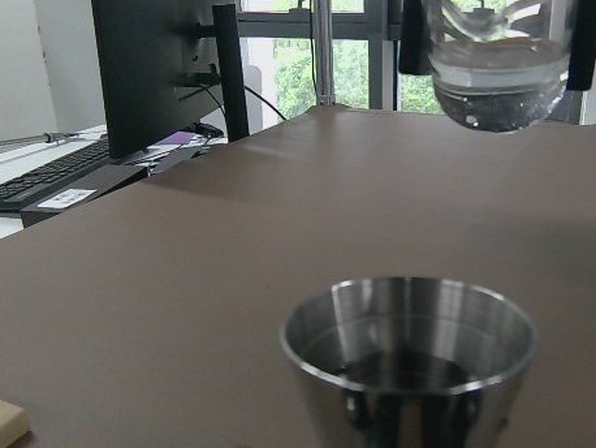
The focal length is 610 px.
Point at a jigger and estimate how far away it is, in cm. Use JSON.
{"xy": [410, 364], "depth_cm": 11.7}
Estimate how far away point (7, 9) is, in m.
2.118
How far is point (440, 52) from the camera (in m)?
0.165
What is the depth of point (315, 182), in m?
0.860
